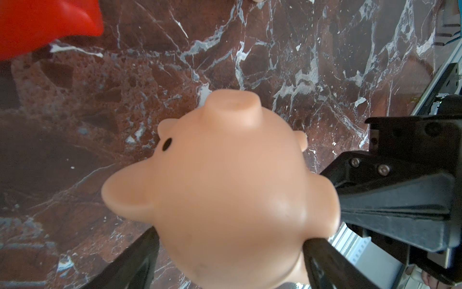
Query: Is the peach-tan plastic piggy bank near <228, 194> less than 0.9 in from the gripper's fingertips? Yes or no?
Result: No.
